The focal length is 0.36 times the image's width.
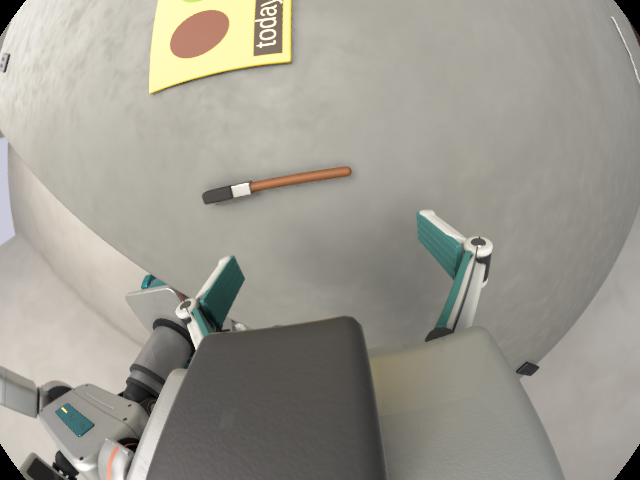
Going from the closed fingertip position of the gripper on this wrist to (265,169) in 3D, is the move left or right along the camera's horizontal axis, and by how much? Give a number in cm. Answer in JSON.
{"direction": "left", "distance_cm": 7.0}

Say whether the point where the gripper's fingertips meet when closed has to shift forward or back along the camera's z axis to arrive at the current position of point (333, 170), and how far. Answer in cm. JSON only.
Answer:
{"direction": "forward", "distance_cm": 8.0}

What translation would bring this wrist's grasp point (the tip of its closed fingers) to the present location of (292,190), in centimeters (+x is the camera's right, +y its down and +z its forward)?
(-3.8, -6.6, 10.0)

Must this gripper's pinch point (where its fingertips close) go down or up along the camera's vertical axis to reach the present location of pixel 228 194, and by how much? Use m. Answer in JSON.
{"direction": "up", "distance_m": 0.060}

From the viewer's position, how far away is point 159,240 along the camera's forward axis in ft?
0.994

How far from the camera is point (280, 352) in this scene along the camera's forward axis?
31mm

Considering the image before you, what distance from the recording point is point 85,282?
4.352 ft

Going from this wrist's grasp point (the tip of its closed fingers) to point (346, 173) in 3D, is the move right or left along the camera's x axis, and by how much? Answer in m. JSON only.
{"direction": "right", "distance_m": 0.026}

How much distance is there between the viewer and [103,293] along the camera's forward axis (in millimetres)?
1361

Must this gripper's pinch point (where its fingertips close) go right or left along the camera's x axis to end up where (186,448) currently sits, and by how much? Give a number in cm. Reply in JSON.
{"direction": "left", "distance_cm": 2.1}

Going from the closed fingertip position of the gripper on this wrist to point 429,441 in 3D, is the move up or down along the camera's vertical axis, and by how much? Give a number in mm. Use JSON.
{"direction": "down", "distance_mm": 30}

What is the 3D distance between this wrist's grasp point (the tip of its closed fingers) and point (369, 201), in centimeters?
13.1

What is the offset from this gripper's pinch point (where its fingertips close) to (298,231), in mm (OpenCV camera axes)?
(-32, -17, 123)

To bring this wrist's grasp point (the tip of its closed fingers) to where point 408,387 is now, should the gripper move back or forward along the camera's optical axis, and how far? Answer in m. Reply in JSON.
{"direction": "back", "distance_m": 0.134}

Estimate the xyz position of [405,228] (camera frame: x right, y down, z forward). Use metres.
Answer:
(0.115, -0.015, 0.293)

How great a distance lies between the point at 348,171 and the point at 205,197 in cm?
17.6

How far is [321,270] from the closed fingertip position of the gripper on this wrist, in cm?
15.4

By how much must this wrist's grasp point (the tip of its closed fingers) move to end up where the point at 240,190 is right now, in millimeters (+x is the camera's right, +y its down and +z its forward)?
(-98, -64, 83)
